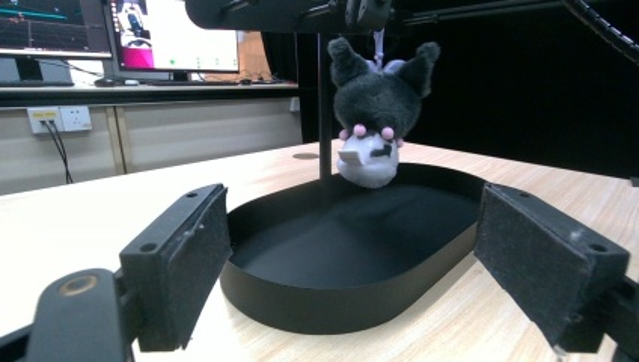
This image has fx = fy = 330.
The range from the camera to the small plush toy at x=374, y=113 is 0.291 metres.
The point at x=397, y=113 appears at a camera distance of 0.293 metres.
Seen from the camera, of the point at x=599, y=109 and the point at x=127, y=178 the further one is the point at x=599, y=109.
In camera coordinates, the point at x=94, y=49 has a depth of 1.424 metres.
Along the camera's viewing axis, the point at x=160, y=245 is 0.063 metres out.
